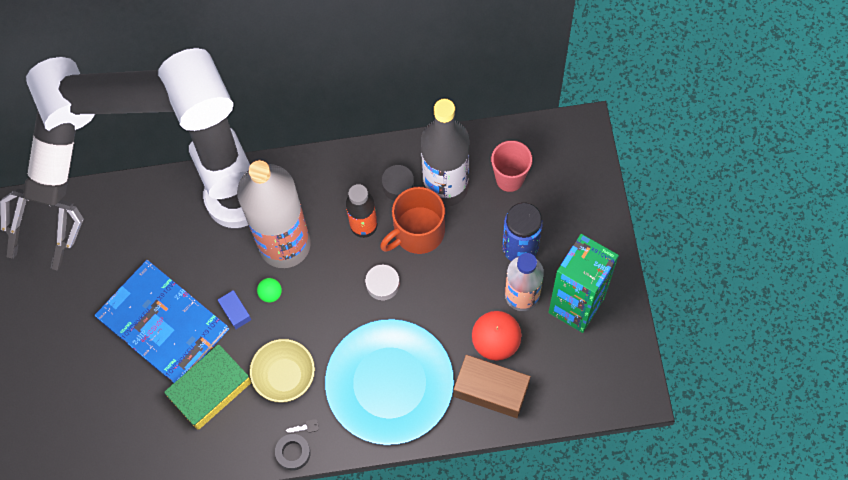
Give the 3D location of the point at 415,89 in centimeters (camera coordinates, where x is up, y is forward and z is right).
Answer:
(31.4, 283.7, -1.8)

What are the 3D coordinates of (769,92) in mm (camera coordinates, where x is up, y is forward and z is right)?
(360, 3321, 843)

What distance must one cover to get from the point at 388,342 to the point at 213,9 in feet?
2.278

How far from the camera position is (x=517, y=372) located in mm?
2141

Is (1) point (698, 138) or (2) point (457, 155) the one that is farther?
(1) point (698, 138)

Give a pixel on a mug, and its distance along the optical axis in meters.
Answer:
[417,221], 2.283 meters

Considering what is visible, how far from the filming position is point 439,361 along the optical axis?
2190 mm

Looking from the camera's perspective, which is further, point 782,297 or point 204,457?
point 782,297

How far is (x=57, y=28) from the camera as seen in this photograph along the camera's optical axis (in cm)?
241.0

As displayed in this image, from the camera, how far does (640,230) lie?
320.4 centimetres

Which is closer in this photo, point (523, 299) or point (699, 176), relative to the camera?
point (523, 299)

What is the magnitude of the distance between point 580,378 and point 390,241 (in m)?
0.388

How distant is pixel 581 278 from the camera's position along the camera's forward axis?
2023 mm

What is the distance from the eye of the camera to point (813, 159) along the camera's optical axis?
325.7 centimetres

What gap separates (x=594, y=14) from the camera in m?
3.406

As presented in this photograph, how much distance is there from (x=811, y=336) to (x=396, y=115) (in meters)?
1.075

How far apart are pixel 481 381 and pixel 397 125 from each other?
3.229 feet

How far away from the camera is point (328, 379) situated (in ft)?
7.157
